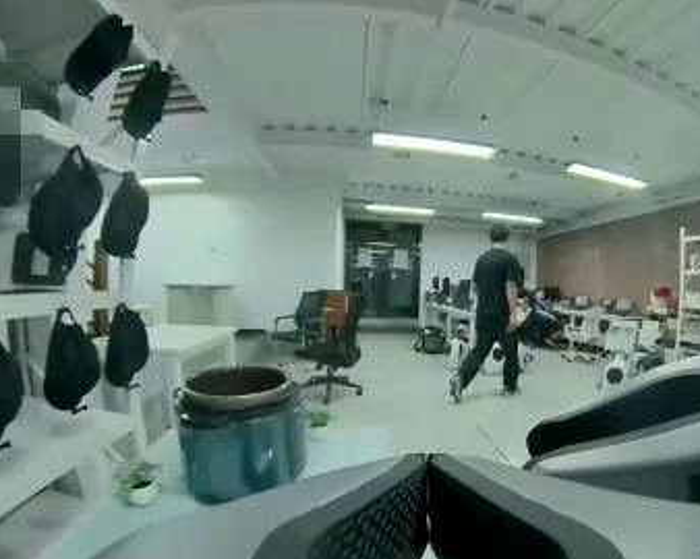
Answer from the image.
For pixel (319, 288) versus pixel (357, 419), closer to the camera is pixel (357, 419).
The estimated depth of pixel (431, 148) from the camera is 290 centimeters.
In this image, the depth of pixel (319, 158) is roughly 446 centimeters.
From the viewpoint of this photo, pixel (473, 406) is 259 centimeters away.
